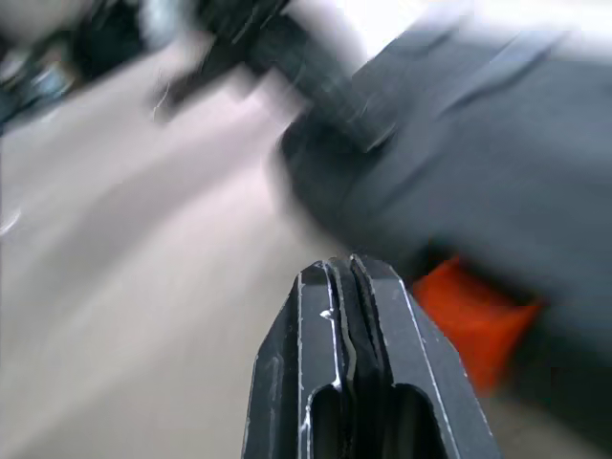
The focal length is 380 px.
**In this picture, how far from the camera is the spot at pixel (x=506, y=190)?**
125 mm

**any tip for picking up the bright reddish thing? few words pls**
Ease it out from the dark material

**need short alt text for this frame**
Gripper near blurry dark fabric and orange-red object

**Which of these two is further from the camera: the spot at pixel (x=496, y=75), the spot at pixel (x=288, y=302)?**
the spot at pixel (x=496, y=75)

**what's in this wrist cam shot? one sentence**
A dark gripper with worn edges points at a blurry scene with a pale surface, a large dark grey fabric-like item and a bright orange-red object partly tucked under it.

